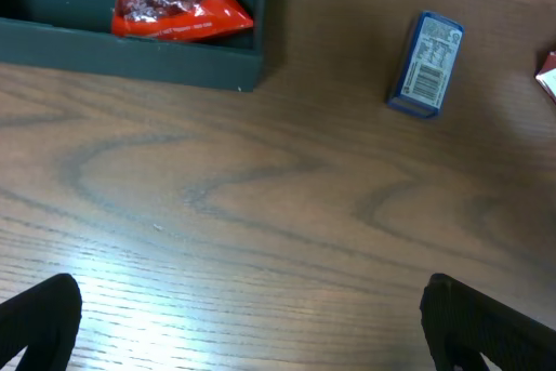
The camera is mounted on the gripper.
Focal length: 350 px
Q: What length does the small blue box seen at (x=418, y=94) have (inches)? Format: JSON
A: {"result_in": 3.1}
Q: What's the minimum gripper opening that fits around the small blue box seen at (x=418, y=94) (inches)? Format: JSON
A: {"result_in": 1.6}
